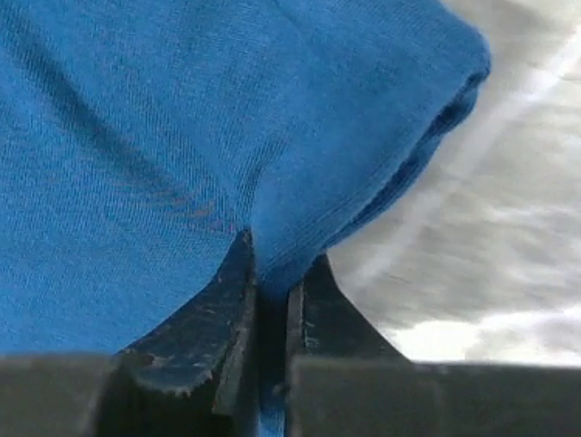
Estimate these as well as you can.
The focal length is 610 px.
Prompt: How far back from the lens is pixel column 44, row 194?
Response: ~15.4cm.

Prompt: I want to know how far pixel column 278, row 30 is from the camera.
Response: ~12.3cm.

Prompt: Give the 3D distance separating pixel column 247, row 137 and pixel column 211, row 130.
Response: ~0.9cm.

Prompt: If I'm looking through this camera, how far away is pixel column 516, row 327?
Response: ~15.3cm.

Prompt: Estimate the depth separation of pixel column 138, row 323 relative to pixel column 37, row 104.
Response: ~2.9cm.

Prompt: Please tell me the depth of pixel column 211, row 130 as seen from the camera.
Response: ~13.8cm.

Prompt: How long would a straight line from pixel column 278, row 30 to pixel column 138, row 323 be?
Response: ~9.2cm.

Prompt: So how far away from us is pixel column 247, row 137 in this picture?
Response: ~13.5cm.

